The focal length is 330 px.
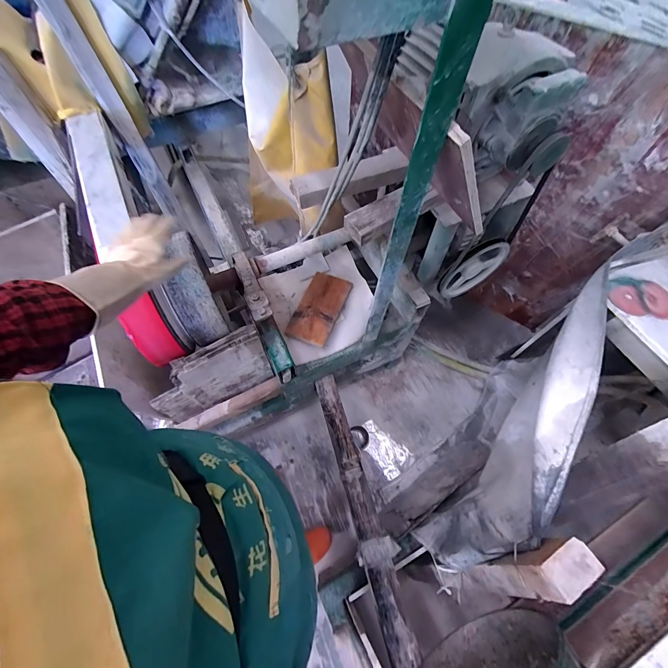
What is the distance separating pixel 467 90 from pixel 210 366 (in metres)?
0.723

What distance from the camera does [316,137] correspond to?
724 millimetres

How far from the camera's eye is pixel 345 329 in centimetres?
94.8

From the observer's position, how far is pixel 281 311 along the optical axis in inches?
38.23

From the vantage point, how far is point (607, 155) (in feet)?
2.559

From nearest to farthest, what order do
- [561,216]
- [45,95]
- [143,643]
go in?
[143,643] → [45,95] → [561,216]

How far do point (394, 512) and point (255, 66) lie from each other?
1.283 metres

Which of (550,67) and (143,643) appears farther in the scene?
(550,67)

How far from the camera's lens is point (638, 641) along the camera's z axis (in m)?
0.399

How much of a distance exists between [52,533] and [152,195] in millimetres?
948

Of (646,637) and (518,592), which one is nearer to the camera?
(646,637)

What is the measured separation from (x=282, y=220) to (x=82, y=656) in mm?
1457

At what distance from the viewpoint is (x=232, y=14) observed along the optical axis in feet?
2.561

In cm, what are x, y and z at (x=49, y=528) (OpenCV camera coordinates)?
(-14.3, 9.8, 16.5)

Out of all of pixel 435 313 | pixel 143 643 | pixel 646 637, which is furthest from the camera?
pixel 435 313

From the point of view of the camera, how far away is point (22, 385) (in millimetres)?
197

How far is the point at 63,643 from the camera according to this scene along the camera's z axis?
14.4 centimetres

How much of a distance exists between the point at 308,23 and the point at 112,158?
65.2cm

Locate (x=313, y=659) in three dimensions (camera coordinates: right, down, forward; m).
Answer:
(-0.059, 0.928, 0.935)

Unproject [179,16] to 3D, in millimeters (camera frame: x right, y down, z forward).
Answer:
(-305, -627, 647)

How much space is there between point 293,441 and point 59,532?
1064 mm

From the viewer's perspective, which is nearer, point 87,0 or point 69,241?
point 87,0

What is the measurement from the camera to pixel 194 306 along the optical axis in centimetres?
65.7
